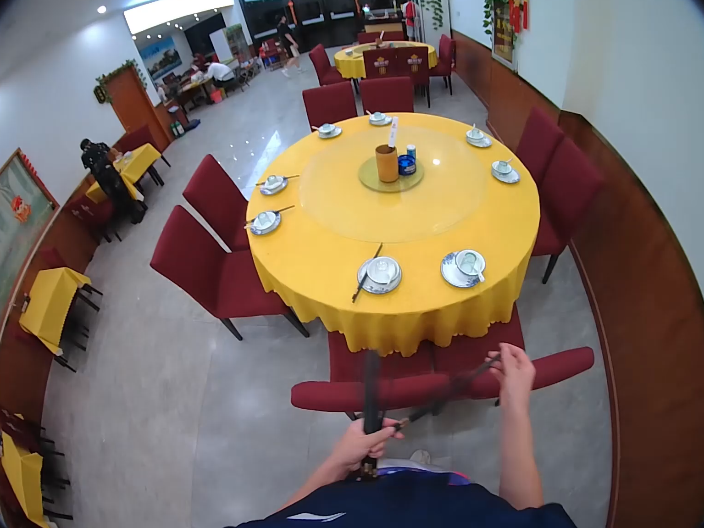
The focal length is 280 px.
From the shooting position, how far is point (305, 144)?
68.86 inches

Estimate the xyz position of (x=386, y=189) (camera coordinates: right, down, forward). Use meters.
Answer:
(0.167, -0.360, 1.318)

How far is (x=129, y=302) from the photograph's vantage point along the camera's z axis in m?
2.302

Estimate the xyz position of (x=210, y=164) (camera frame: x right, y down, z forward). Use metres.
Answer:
(-0.906, -0.640, 1.563)

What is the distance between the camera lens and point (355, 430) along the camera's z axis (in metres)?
0.455

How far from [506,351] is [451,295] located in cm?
48.9

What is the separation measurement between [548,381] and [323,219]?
1088 millimetres

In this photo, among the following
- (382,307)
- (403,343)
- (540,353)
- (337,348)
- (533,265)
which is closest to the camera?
(382,307)

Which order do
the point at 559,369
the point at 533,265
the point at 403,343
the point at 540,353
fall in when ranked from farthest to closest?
the point at 533,265
the point at 540,353
the point at 403,343
the point at 559,369

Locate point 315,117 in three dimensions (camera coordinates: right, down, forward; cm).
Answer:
(-30.4, -121.1, 209.2)

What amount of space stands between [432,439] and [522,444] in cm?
117.4

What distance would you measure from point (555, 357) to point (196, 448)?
199.9 centimetres

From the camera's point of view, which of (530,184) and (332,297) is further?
(530,184)

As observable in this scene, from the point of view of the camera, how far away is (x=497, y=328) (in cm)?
115.7

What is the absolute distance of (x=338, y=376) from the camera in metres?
1.187

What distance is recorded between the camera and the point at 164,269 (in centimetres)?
115.3

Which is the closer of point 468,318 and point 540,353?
point 468,318

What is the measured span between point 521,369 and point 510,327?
850 mm

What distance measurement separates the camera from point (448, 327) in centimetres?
106.1

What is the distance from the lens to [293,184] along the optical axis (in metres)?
1.487

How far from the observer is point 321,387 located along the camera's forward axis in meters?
0.669

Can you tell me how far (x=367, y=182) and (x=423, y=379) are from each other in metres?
1.004

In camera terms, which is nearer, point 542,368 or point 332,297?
point 542,368
